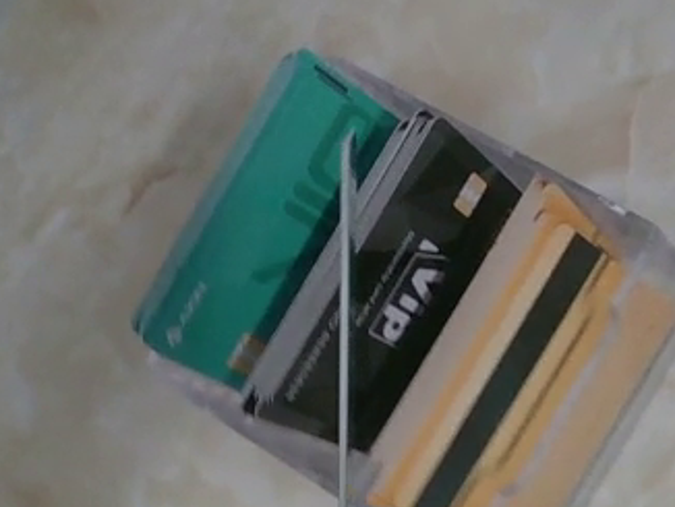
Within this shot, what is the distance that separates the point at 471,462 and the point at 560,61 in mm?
138

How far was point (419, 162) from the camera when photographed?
209 mm

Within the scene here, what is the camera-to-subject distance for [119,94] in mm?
329

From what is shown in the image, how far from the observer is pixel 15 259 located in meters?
0.33

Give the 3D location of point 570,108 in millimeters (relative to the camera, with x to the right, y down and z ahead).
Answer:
(76, -47, 267)

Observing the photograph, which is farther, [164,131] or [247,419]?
[164,131]

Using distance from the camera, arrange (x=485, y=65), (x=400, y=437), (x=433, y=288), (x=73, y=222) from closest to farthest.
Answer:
(x=400, y=437) → (x=433, y=288) → (x=485, y=65) → (x=73, y=222)

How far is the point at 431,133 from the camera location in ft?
0.68

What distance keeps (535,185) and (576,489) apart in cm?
9.6

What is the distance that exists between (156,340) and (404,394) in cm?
6.7

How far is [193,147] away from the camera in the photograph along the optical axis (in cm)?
31.2

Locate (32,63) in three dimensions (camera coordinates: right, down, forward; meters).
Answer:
(-0.130, -0.081, 0.349)

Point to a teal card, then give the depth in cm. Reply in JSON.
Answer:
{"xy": [253, 230], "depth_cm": 22.0}

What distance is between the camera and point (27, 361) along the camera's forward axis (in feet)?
1.04

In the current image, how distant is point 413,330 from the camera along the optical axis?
0.757 ft

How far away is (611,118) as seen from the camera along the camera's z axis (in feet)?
0.86

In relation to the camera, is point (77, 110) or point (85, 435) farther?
point (77, 110)

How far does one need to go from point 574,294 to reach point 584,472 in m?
0.06

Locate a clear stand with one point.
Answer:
[661,272]
